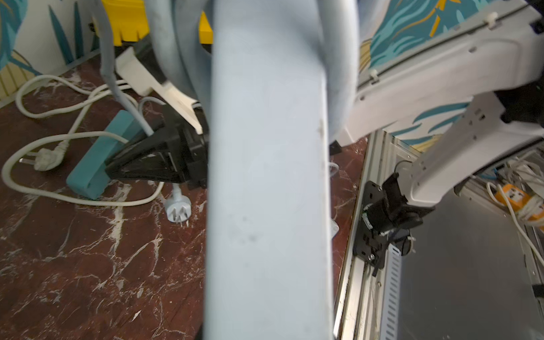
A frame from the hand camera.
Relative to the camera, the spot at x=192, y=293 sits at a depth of 14.2 inches.
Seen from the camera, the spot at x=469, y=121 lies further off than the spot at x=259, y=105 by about 9.4 inches.
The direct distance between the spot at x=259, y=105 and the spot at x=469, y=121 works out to 13.7 inches.
